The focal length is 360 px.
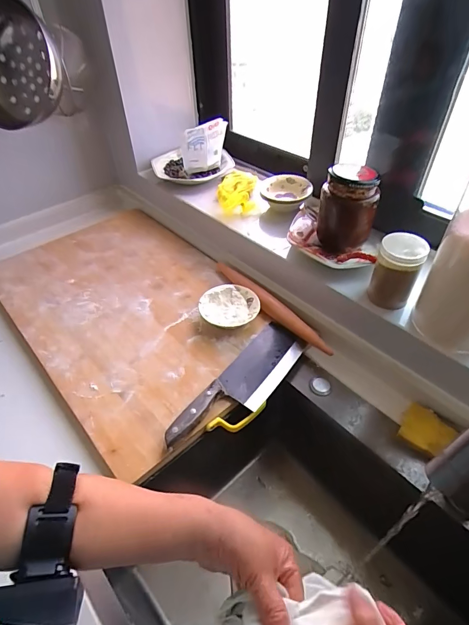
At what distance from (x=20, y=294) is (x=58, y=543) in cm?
60.4

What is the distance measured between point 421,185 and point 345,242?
0.164 metres

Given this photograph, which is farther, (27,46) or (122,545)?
(27,46)

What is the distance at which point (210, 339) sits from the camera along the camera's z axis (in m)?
0.654

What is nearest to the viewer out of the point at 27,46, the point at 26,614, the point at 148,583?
the point at 26,614

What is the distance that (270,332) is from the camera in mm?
667

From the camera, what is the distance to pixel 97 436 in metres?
0.527

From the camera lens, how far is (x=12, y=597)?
0.899 feet

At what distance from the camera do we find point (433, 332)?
21.85 inches

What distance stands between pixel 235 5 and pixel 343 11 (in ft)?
0.880

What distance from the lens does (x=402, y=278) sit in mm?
527

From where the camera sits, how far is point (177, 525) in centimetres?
32.1

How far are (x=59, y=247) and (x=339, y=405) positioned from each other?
29.22 inches

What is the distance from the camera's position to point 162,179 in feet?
2.913

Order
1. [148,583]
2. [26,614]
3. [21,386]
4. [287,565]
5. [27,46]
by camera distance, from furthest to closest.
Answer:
[21,386], [27,46], [148,583], [287,565], [26,614]

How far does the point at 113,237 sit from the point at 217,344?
1.495 ft

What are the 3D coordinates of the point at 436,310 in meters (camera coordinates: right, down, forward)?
(0.303, -0.003, 0.538)

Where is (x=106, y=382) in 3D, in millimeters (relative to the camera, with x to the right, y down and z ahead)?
(-211, 114, 593)

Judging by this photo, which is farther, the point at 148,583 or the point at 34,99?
the point at 34,99

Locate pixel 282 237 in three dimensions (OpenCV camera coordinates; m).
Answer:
(0.104, -0.164, 0.782)

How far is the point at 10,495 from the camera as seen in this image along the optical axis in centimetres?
29.1

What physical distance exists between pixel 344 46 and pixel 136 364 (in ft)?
2.134

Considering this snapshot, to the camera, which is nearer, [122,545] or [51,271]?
[122,545]
